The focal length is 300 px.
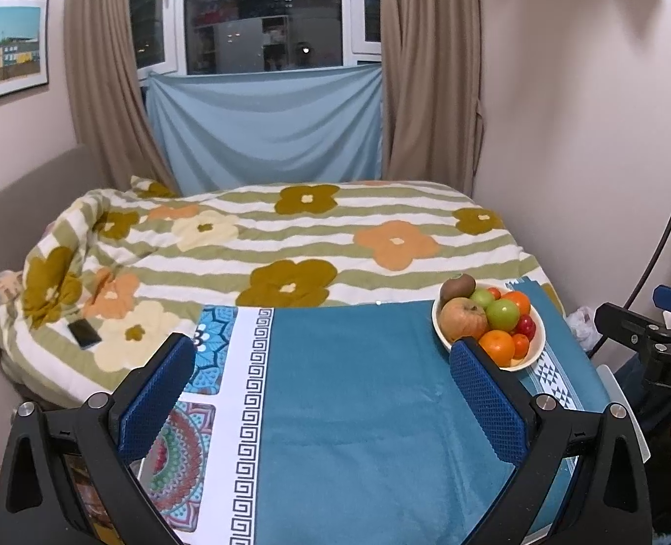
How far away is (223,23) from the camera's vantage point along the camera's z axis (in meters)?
1.09

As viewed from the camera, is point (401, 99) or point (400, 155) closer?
point (401, 99)

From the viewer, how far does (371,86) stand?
1.38 metres

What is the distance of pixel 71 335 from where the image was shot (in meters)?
0.60

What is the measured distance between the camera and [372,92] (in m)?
1.40

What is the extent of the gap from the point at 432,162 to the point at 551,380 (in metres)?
1.44

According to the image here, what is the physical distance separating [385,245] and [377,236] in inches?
2.25

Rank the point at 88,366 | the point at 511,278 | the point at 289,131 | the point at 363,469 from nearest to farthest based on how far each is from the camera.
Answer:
the point at 363,469, the point at 88,366, the point at 511,278, the point at 289,131

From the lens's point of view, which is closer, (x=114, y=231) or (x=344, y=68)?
(x=114, y=231)

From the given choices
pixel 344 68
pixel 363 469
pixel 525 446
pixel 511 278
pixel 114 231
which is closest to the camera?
pixel 525 446

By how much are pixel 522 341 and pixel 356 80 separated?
4.818ft

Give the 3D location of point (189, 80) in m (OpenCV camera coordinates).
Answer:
(-0.759, -0.992, 1.215)

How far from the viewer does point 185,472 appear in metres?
0.27

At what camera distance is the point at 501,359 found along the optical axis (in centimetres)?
36.5

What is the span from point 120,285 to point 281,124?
1125mm

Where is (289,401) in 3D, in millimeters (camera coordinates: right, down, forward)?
(-58, 168, 368)

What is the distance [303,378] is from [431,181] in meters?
1.49

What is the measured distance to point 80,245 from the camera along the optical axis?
754 millimetres

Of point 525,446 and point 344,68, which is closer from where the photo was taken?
point 525,446

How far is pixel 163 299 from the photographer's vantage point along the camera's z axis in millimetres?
788

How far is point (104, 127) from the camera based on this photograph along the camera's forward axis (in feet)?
3.74

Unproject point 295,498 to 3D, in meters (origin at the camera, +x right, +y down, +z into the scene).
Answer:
(-0.040, 0.248, 0.262)

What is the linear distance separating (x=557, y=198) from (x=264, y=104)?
56.51 inches
